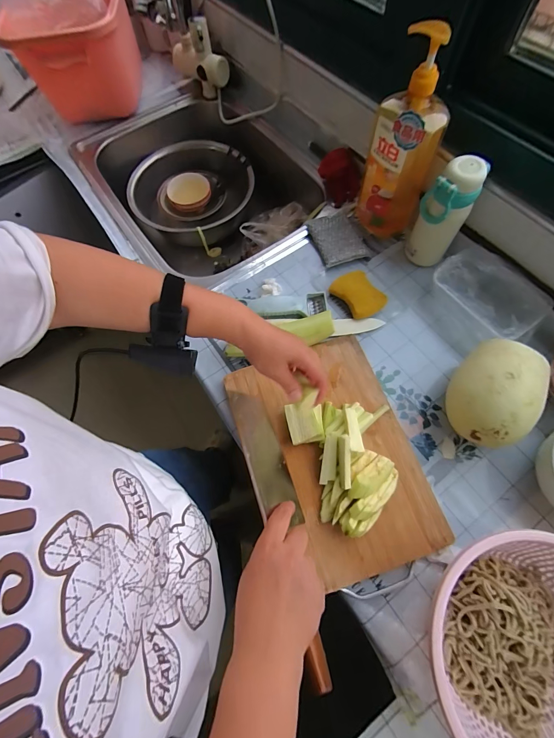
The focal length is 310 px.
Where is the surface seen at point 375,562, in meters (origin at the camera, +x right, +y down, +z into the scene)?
(0.128, 0.252, 0.401)

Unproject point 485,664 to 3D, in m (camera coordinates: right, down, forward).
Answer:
(0.236, 0.336, 0.350)

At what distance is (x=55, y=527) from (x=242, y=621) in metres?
0.19

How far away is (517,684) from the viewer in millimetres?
351

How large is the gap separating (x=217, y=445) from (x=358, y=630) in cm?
80.9

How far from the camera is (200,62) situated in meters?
0.79

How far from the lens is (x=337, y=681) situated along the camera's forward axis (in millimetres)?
422

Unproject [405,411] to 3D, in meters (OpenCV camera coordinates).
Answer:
(0.207, 0.069, 0.498)

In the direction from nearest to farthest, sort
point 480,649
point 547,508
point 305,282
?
point 480,649
point 547,508
point 305,282

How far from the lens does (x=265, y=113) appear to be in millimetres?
773

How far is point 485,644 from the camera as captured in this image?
353 mm

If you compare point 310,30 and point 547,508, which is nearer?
point 547,508

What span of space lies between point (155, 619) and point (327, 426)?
29.5 cm

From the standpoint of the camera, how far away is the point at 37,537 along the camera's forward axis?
0.17m

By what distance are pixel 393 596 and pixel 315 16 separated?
1033 mm

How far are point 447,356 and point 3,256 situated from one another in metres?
0.58

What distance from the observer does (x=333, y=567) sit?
1.340 feet

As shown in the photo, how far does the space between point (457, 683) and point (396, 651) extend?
0.07 m

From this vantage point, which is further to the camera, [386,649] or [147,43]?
[147,43]

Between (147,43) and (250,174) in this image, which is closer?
(250,174)

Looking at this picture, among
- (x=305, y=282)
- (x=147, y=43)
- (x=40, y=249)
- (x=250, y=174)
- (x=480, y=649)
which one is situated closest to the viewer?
(x=40, y=249)

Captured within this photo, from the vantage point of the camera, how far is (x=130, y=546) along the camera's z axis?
241mm

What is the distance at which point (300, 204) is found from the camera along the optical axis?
808 mm
